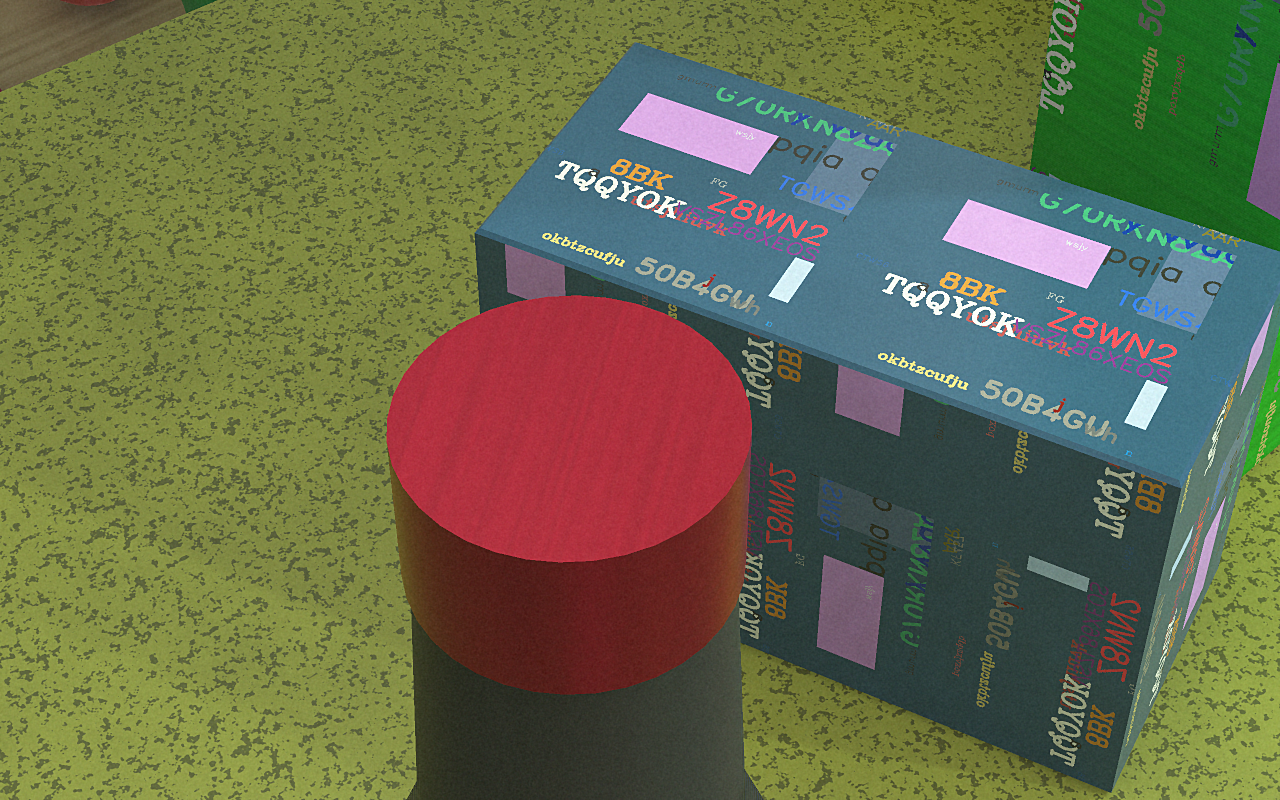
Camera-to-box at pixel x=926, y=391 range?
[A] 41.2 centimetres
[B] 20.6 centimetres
A
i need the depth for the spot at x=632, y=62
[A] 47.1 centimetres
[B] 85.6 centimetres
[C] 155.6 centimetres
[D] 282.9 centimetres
A
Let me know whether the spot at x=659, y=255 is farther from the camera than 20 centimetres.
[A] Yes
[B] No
A
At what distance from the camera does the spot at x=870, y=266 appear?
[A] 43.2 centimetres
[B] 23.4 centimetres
A
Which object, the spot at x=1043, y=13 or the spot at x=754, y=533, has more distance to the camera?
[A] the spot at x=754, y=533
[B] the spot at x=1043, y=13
B
